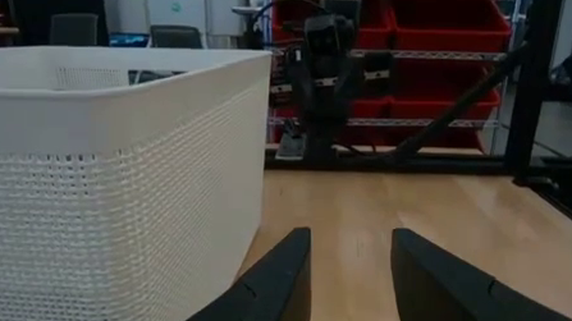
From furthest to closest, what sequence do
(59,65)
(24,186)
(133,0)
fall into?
1. (133,0)
2. (59,65)
3. (24,186)

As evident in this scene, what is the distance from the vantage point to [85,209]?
0.601ft

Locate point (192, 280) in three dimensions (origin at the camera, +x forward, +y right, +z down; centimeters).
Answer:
(28.2, -6.3, 8.2)

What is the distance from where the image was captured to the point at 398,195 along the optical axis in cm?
63.8

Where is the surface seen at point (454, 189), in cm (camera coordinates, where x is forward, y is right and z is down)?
(66.3, 27.9, 4.8)

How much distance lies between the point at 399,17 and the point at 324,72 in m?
1.681

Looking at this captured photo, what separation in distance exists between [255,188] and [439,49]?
1801mm

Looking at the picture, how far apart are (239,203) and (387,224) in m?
0.227

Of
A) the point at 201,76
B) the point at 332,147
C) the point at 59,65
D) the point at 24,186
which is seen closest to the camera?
the point at 24,186

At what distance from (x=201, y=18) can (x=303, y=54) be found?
13.526 ft

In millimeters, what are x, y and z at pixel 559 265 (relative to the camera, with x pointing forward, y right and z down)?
(431, 304, 116)

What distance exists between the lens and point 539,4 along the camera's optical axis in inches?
25.87

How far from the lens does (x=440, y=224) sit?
53.4 cm

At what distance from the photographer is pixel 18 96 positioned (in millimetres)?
166

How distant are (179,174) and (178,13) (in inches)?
178.37

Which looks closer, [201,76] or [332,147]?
[201,76]

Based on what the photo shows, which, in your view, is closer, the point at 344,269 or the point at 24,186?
the point at 24,186

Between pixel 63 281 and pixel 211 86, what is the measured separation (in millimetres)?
142

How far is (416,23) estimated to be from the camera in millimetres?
2055

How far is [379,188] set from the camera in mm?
664

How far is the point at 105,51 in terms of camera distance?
53.4cm

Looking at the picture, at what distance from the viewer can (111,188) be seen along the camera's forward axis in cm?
18.3

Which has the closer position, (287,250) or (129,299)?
(287,250)
